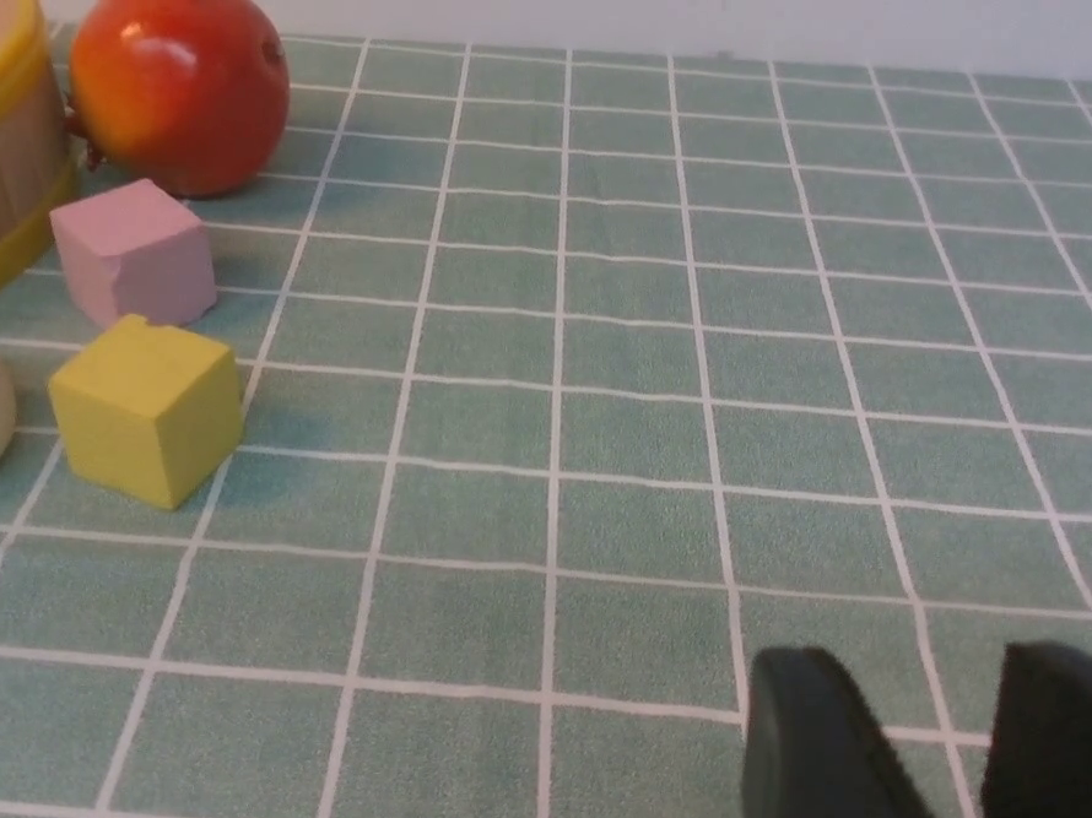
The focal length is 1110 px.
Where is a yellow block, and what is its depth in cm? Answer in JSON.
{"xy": [142, 394], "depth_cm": 29.0}
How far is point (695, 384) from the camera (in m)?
0.360
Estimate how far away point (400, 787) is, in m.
0.250
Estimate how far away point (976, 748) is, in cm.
26.5
